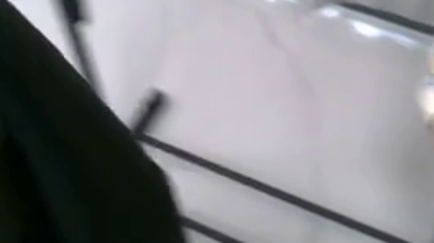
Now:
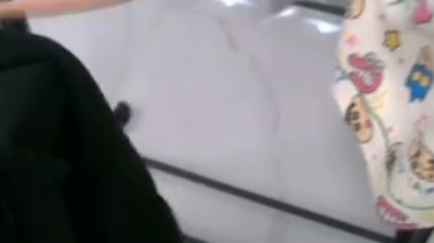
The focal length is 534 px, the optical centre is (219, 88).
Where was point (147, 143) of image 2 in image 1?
[182, 134]
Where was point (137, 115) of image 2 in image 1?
[174, 104]
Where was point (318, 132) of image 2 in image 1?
[358, 137]
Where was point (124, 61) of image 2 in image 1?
[160, 49]
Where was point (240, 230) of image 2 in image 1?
[276, 233]
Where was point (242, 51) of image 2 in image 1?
[282, 49]
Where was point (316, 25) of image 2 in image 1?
[360, 28]
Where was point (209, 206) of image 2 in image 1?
[244, 205]
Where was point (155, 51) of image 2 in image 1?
[192, 42]
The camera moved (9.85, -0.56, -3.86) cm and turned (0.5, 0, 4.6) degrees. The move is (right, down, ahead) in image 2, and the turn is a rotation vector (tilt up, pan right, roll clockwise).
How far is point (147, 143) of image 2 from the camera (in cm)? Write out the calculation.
In image 1: (182, 134)
Lens distortion: small
With the camera's turn undone = (182, 134) rotated by (-0.5, 0, -4.6) degrees = (186, 142)
Shift in x = 186 - 147 = 39 px
Pixels from centre = 186 - 219 = -33 px
Depth = (focal length * move right - pixels from centre * move ahead) / shift = (534 * 9.85 - (-33) * (-3.86)) / 39 = (5259.9 - 127.38) / 39 = 5132.52 / 39 = 131.6 cm
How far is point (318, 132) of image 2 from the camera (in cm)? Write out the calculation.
In image 1: (358, 137)
Lens distortion: small
With the camera's turn undone = (358, 137) rotated by (-0.5, 0, -4.6) degrees = (362, 130)
Shift in x = 362 - 318 = 44 px
Pixels from centre = 362 - 219 = 143 px
Depth = (focal length * move right - pixels from centre * move ahead) / shift = (534 * 9.85 - 143 * (-3.86)) / 44 = (5259.9 - (-551.98)) / 44 = 5811.88 / 44 = 132.1 cm
